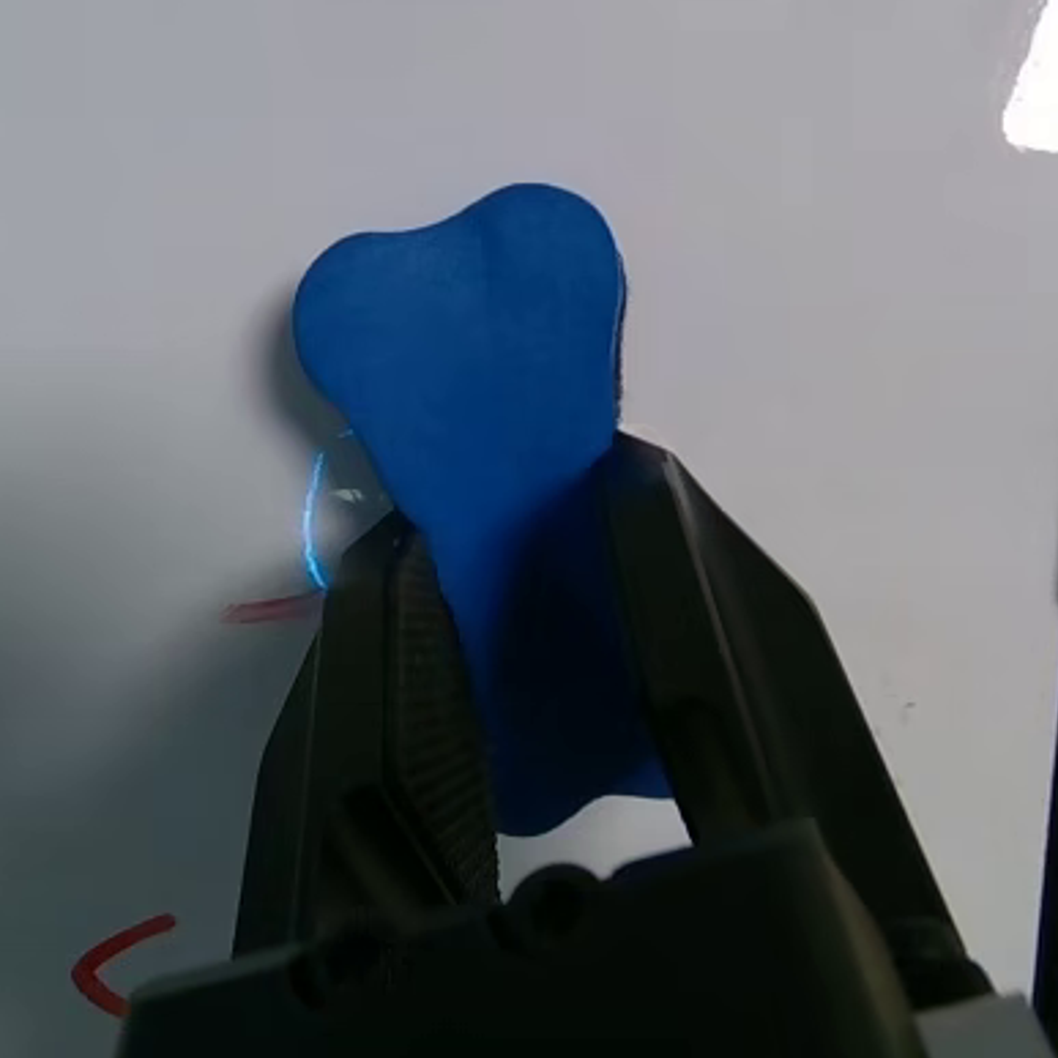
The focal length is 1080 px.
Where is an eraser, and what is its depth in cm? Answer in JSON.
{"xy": [479, 386], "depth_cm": 12.8}
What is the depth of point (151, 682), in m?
0.166
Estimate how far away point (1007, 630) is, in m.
0.181
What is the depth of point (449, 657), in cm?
12.0
